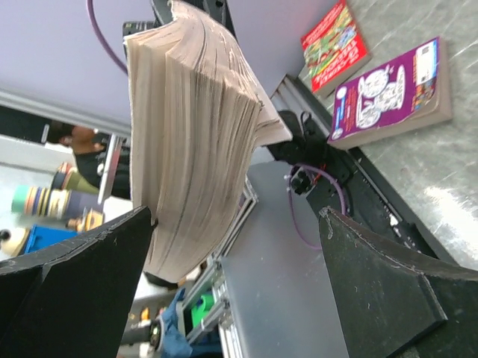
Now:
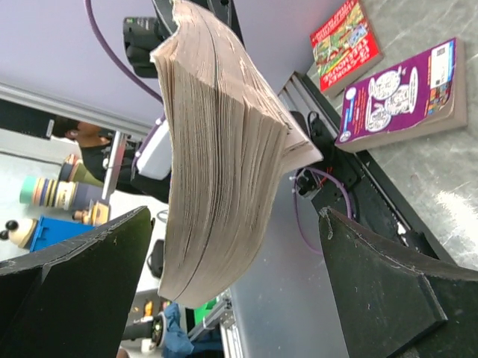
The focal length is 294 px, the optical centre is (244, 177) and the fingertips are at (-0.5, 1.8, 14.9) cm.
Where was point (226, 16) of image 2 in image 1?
[220, 16]
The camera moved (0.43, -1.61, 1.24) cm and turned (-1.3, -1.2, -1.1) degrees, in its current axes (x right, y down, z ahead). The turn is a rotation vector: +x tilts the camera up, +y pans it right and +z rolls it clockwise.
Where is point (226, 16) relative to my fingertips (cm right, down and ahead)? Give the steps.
Match in image 1: (220, 16)
Lens distortion: small
Corrected for the turn = (220, 16) rotated by (1.3, 1.2, 1.1) degrees = (229, 7)
Shift in y = 7 - 16 = -9 px, too small to triangulate
Estimated depth ≈ 26.6 cm
Right of the camera ≈ -1.7 cm
Down from the camera ≈ -14.8 cm
From the fingertips = (right, down, depth) - fingertips = (-1.7, -14.8, 26.6) - (-0.5, 1.8, 14.9) = (-1.2, -16.6, 11.7) cm
Between the fingers? no
